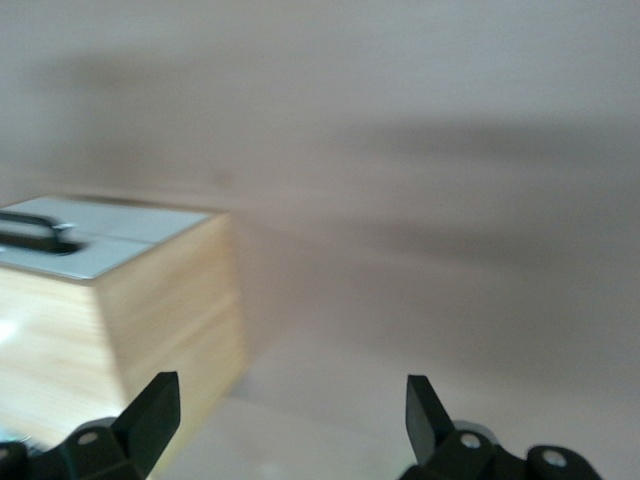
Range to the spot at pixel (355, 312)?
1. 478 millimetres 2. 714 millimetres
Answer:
1
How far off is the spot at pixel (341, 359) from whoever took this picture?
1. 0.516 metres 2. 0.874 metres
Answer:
1
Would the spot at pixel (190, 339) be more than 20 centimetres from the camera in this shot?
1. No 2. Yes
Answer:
2
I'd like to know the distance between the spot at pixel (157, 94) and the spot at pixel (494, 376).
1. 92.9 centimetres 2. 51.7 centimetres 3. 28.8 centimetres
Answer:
2
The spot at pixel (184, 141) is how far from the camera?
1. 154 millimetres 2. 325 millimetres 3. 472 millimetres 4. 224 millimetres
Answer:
3
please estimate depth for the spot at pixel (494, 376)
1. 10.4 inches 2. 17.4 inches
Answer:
2
